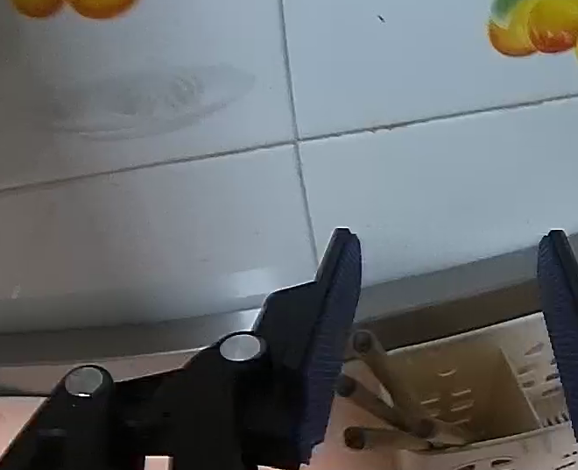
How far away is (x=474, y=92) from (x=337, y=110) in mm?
71

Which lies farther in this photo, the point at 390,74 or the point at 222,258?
the point at 222,258

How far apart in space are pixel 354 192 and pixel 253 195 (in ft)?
0.17

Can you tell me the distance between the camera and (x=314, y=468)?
357mm

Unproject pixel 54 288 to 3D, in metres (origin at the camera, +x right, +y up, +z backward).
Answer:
(-0.146, -0.039, -0.312)

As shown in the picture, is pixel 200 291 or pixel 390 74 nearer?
pixel 390 74

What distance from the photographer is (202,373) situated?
0.09m

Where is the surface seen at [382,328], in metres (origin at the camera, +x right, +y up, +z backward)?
(0.053, -0.056, -0.316)

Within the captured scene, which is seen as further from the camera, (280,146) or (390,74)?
(280,146)

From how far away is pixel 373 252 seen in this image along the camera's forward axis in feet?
1.03

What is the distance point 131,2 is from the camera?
8.28 inches

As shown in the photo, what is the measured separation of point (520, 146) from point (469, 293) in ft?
0.31

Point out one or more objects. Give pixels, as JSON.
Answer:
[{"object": "cream utensil caddy", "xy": [496, 428]}]

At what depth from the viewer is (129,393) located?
0.09m

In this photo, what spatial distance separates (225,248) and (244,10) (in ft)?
0.44

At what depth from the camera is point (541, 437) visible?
0.21m

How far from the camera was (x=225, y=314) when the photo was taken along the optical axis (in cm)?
33.2

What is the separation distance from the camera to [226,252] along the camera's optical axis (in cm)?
30.3
